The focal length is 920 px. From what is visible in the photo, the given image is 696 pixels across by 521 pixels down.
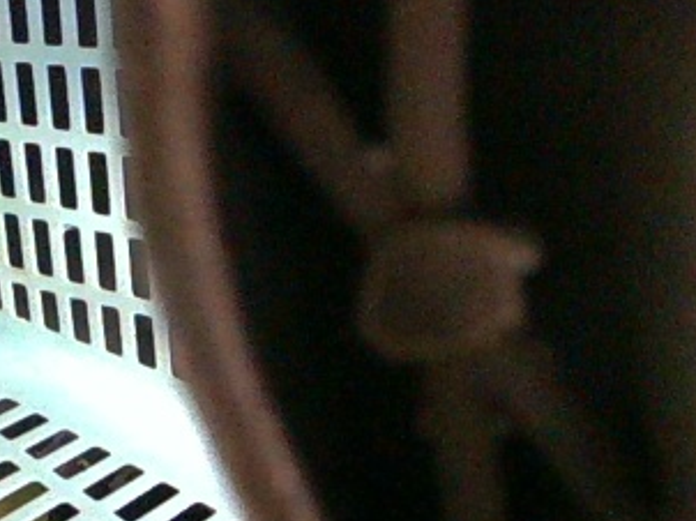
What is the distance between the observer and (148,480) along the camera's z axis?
10.81 inches

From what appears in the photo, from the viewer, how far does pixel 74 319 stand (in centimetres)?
30.9

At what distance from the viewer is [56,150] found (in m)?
0.287

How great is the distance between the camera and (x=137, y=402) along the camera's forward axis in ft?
0.978

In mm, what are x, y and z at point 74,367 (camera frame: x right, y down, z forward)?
(-95, 37, 310)

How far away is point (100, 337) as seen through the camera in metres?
0.304

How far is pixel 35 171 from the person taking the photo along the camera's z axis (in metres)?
0.296

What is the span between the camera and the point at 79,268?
0.298m

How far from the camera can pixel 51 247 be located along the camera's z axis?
0.992ft

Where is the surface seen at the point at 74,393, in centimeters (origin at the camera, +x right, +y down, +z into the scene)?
(-9.3, 4.5, 30.5)
